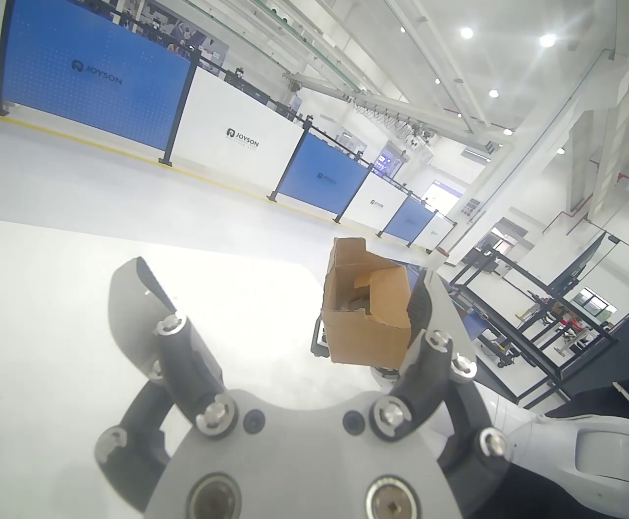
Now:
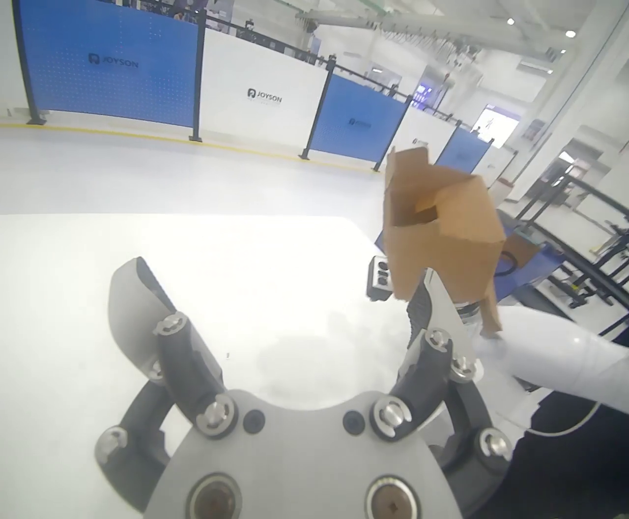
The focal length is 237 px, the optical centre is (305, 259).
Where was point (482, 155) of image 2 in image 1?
[427, 222]
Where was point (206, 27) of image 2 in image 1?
[198, 65]
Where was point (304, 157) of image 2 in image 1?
[272, 199]
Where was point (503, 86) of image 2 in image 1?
[448, 168]
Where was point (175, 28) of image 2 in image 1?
[167, 58]
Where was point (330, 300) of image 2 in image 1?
[279, 347]
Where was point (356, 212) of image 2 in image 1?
[315, 257]
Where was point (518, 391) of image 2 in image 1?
hidden
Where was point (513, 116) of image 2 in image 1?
[455, 193]
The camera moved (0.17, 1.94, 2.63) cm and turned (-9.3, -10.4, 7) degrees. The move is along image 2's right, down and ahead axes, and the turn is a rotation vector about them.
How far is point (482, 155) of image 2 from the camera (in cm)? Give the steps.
In image 1: (427, 222)
Lens distortion: too large to triangulate
Depth by eye ≈ 461.6 cm
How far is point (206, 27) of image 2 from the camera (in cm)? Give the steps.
In image 1: (198, 65)
Lens distortion: too large to triangulate
Depth by eye ≈ 207.7 cm
